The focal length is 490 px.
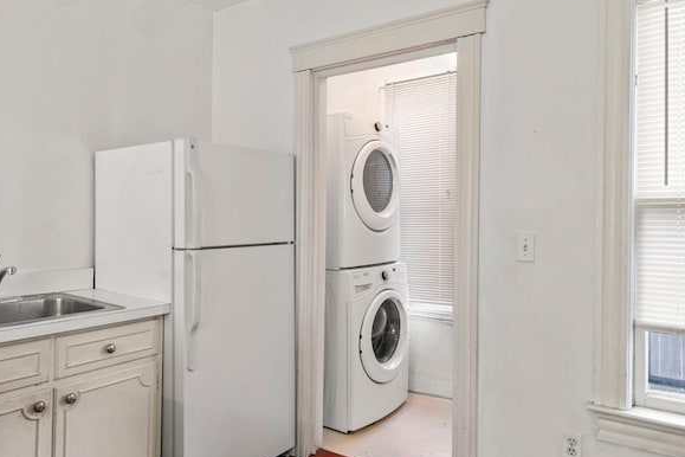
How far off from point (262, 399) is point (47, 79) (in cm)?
182

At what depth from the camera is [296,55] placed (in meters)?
2.66

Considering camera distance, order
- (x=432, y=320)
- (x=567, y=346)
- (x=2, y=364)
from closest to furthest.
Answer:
1. (x=2, y=364)
2. (x=567, y=346)
3. (x=432, y=320)

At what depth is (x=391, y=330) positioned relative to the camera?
332 cm

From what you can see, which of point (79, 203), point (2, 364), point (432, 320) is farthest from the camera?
point (432, 320)

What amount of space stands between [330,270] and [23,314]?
1.55 m

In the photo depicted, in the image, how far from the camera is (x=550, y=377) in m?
1.97

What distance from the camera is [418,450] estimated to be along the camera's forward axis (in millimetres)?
2712

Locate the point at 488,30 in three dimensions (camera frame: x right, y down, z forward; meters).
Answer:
(0.62, -0.84, 2.10)

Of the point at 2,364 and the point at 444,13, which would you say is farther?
the point at 444,13

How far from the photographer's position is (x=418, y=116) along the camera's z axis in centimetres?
369

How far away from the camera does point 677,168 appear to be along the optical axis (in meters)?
1.78

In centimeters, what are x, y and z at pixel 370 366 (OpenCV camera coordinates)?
(17, 84, 298)

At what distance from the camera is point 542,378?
1.98 m

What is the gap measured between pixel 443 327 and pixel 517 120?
6.09 ft

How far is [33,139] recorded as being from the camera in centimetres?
222

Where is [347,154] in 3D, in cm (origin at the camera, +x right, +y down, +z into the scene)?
(3, -44, 291)

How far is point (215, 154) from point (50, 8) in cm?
108

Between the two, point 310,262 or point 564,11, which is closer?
point 564,11

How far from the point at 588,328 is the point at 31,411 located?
204 cm

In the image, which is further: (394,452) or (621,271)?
(394,452)

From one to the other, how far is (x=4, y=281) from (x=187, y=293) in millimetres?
833

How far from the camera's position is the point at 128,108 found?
8.51 feet
